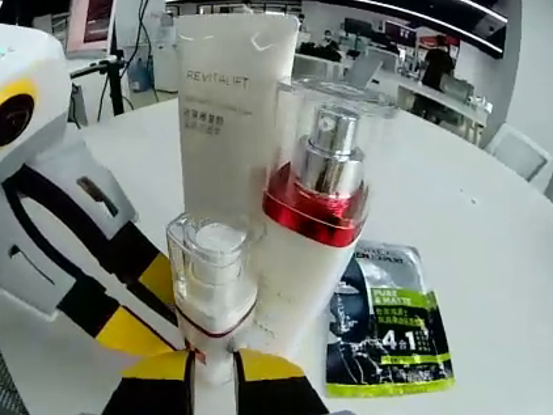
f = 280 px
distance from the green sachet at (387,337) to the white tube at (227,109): 20 centimetres
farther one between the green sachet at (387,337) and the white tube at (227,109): The green sachet
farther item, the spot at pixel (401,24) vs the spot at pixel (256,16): The spot at pixel (401,24)
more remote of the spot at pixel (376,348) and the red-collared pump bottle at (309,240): The spot at pixel (376,348)
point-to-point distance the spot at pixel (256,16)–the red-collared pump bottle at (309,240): 8 centimetres
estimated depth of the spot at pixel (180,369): 8 centimetres
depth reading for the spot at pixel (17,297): 7 centimetres
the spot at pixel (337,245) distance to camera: 9 centimetres
